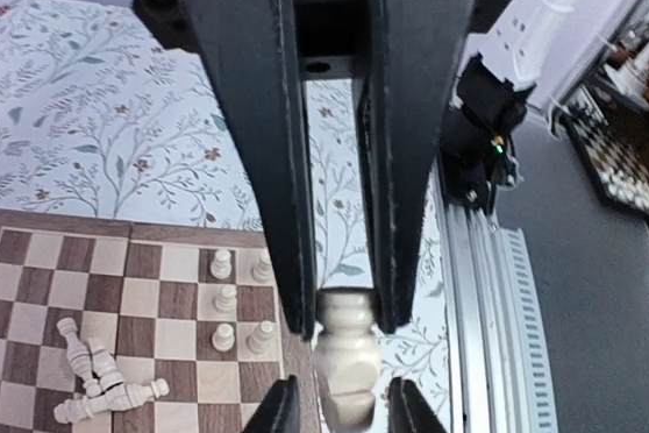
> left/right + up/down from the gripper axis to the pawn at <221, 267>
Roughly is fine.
left by 9 cm; down by 9 cm
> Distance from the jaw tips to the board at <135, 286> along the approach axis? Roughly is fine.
14 cm
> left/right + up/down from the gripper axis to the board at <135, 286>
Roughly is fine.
left by 16 cm; down by 9 cm
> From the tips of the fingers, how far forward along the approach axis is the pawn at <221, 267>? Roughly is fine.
17 cm
